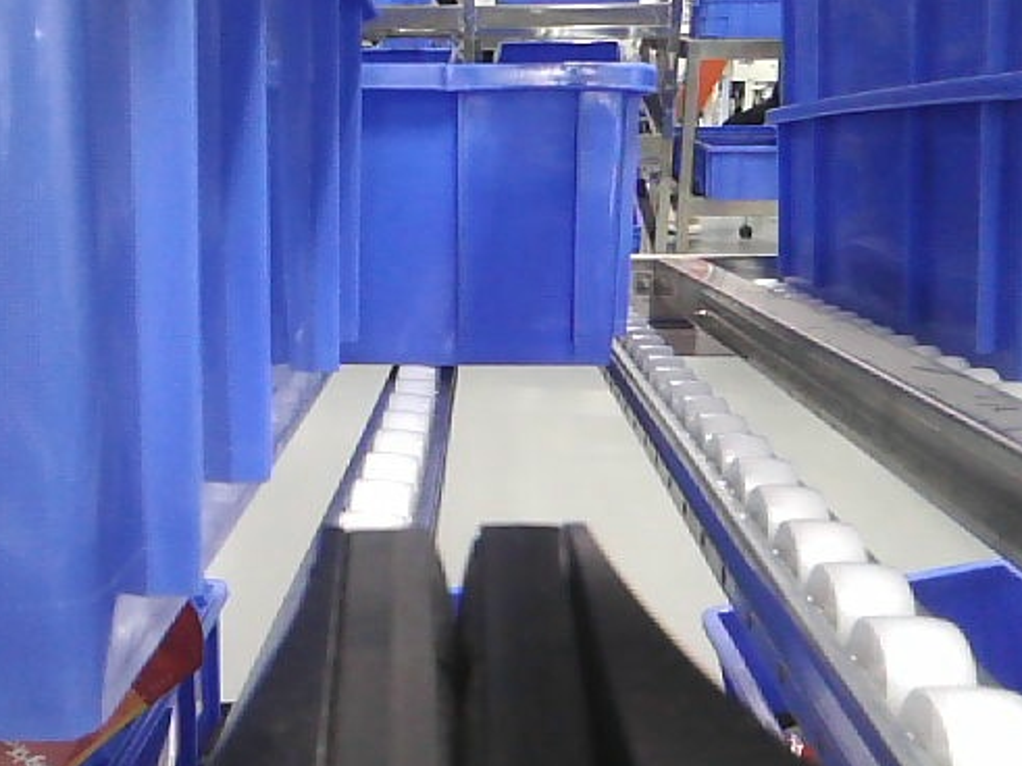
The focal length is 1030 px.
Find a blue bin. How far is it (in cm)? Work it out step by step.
Location: (494, 163)
Edges: (488, 361), (510, 66)
Span in pixels = √((510 − 488)² + (361 − 66)²) = 296 px
Real span ≈ 17.1 cm
Distance = focal length × real span ÷ span in pixels = 1030 × 17.1 ÷ 296 = 59.5 cm
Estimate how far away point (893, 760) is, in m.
0.275
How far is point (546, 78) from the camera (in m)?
0.563
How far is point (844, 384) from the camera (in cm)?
61.2
